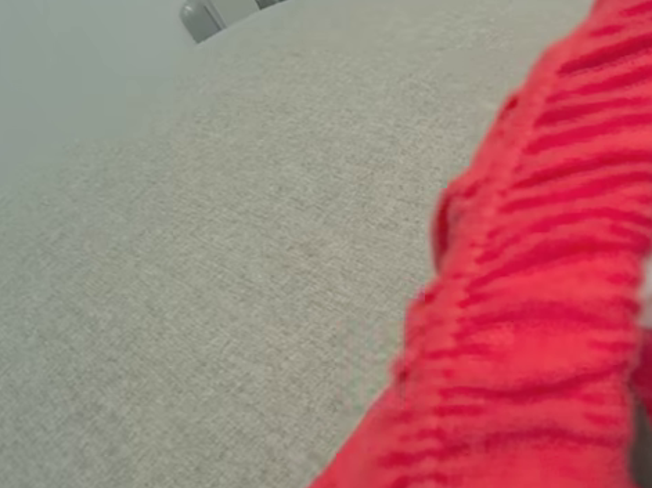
I'm trying to tell which is farther from the camera, the spot at x=346, y=407 or the spot at x=216, y=347.

spot at x=216, y=347

the spot at x=303, y=404 or the spot at x=72, y=373 nearer to camera

spot at x=303, y=404

Depth check: which is nearer the camera, the spot at x=223, y=134 or the spot at x=38, y=415?

spot at x=38, y=415

the depth at the spot at x=227, y=375, in centimetres? Number only.

24.5

How far is it from the spot at x=346, y=407 over to the spot at x=38, y=415, in centimetres? Number only.

13.3

